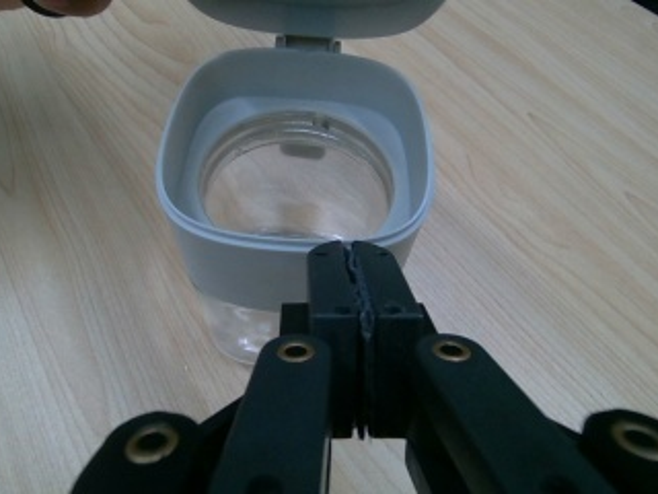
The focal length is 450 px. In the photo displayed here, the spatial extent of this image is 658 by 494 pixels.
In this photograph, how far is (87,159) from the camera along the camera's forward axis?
24.3 centimetres

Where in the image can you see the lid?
(317, 15)

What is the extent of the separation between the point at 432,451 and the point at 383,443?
123 millimetres

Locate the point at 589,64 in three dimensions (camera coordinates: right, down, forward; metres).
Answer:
(0.186, -0.131, 0.327)

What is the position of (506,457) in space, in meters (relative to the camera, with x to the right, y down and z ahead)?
(0.020, 0.024, 0.051)

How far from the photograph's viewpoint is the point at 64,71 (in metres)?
0.28

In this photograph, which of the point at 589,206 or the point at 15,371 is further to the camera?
the point at 589,206

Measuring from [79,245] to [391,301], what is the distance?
0.19 metres

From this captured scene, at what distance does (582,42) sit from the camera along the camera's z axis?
0.34 meters

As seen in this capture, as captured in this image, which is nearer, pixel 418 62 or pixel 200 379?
pixel 200 379

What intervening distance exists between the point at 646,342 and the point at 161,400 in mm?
223

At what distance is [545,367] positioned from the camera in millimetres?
205

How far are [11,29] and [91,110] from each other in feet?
0.35

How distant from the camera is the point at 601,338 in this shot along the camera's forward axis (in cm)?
21.5

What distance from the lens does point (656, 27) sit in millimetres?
358

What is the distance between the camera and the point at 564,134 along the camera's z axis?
0.938ft

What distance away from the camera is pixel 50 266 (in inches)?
8.19

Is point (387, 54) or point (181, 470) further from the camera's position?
point (387, 54)
